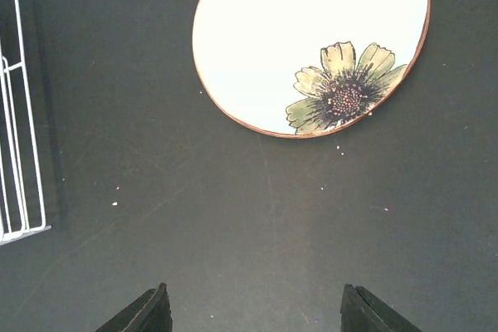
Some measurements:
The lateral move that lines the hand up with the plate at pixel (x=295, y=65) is 3.7 cm right.
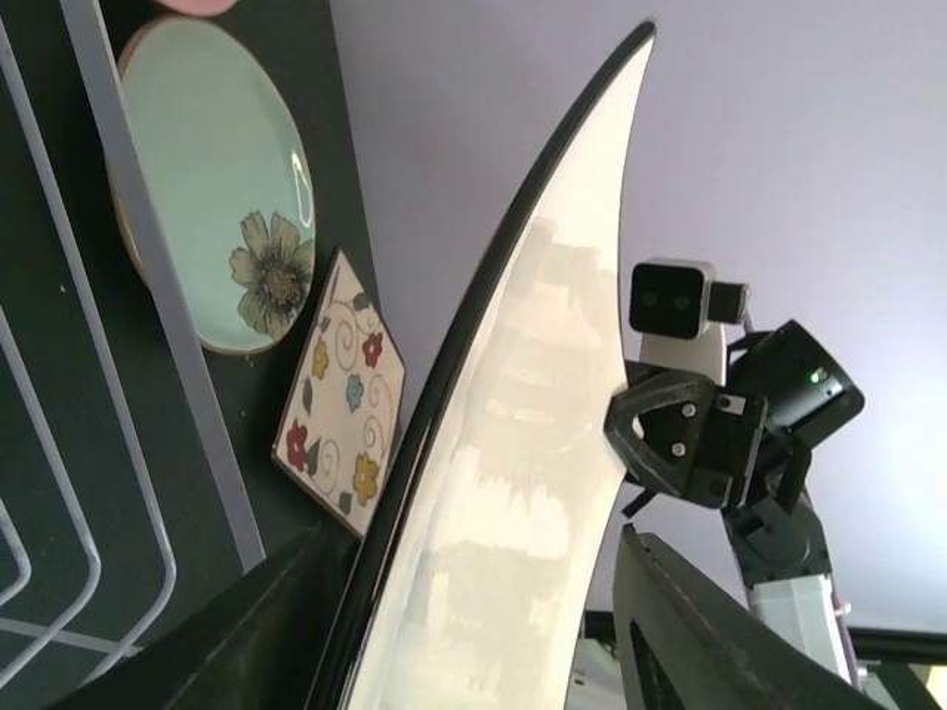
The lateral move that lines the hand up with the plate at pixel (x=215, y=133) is 16.7 cm left.
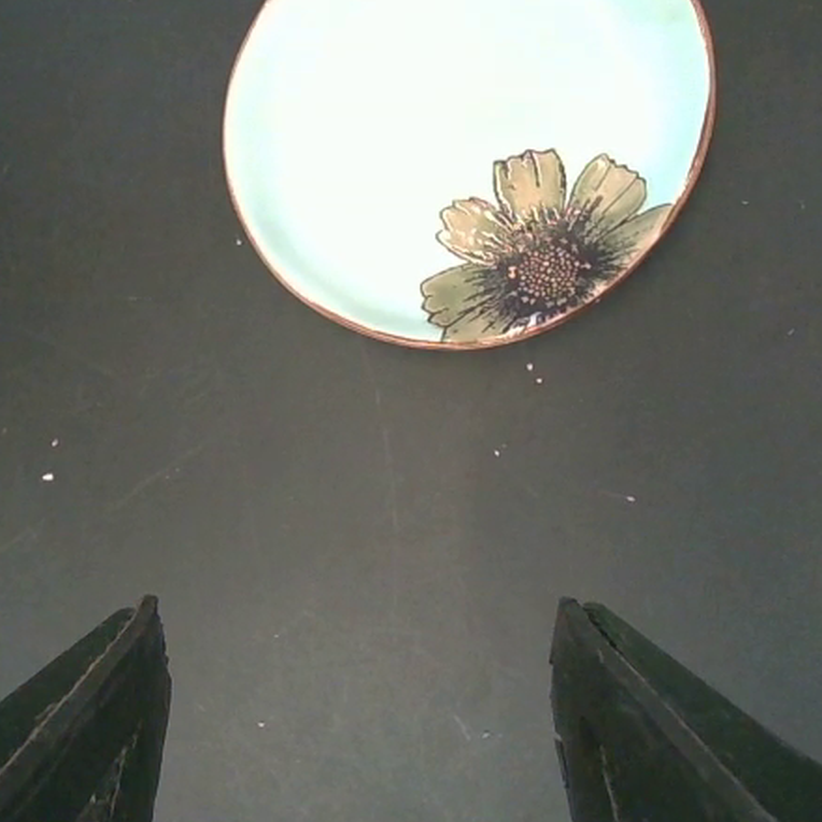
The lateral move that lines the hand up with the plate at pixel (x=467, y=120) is 4.8 cm right.
